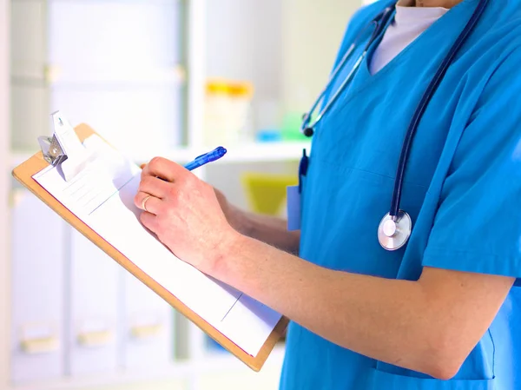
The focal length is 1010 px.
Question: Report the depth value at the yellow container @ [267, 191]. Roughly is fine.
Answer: 218 cm

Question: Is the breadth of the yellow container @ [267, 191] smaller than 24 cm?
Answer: Yes

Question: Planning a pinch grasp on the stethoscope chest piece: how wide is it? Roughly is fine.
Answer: 4 cm

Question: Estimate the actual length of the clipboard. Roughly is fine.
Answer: 30 cm

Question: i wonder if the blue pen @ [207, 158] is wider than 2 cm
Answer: No

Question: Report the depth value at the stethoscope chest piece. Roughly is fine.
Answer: 99 cm

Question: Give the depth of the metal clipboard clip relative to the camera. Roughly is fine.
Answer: 101 cm

